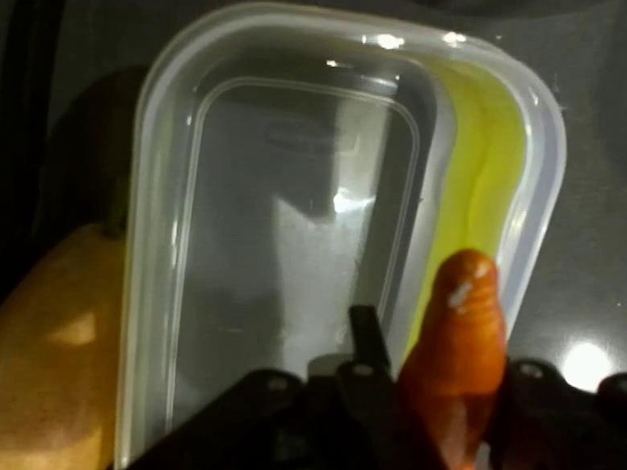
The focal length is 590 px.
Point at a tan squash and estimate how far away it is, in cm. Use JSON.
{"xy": [27, 383], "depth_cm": 17.6}
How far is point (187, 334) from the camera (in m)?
0.243
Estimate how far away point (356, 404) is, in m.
0.112
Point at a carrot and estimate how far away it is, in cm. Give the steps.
Position in the image: (458, 344)
Edges: (415, 345), (503, 375)
Span in the image = sqrt((503 - 415)^2 + (375 - 345)^2) = 93 px
Physical span: about 2.0 cm
Depth = focal length * physical span / span in the image = 590 * 2.0 / 93 = 12.7 cm
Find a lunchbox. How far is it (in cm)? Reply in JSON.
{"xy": [490, 157], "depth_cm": 18.8}
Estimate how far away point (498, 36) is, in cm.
21.6
